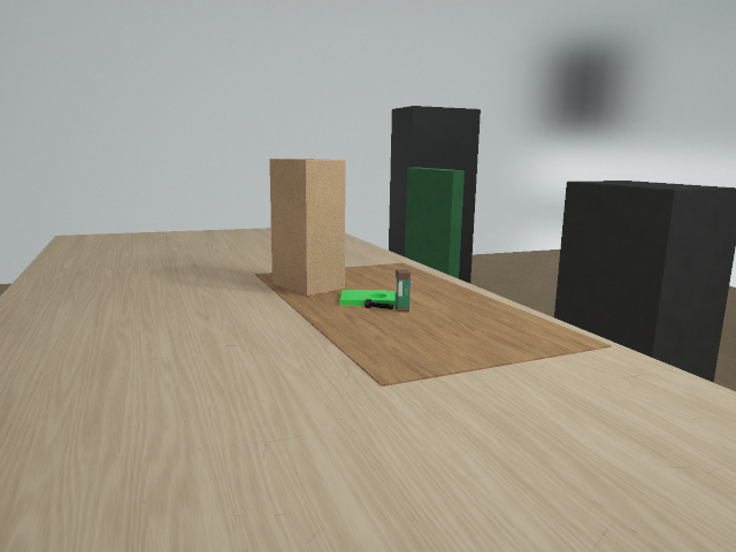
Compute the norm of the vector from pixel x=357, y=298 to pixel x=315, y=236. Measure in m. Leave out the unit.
0.124
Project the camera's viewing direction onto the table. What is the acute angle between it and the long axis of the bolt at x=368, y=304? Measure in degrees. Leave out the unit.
63
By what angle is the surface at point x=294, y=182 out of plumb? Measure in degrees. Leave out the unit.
0
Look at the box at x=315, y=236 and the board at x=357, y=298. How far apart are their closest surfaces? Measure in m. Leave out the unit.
0.029
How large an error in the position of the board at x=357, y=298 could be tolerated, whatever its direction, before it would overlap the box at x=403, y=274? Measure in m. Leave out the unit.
0.008
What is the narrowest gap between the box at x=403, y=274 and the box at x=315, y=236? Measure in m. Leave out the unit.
0.138
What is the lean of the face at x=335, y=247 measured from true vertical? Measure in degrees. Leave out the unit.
0
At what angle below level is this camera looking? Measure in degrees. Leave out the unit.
13
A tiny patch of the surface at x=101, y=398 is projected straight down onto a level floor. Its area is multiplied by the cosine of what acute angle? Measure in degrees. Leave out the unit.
0
